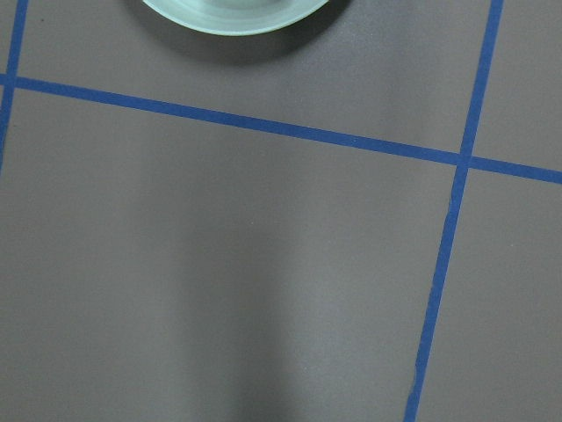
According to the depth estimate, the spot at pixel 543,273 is fourteen inches from the camera.
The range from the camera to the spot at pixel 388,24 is fourteen inches.
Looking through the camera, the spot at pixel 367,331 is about fourteen inches away.
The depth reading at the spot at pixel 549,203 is fourteen inches.
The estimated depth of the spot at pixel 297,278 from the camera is fourteen inches.
